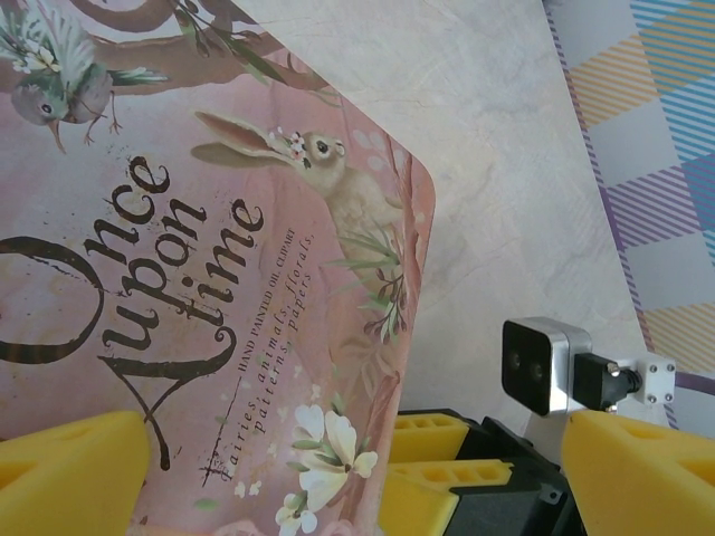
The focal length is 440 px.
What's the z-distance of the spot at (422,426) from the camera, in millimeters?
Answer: The camera is 228 mm from the spot at (422,426).
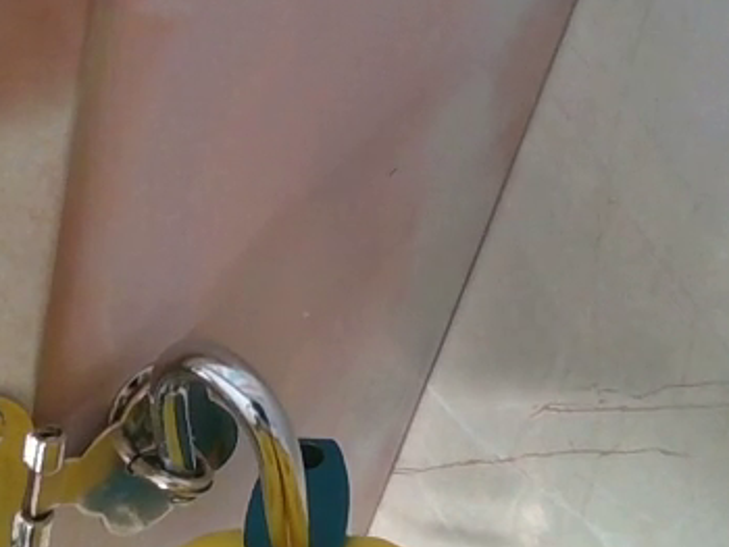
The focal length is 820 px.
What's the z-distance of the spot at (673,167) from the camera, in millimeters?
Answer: The camera is 108 mm from the spot at (673,167).
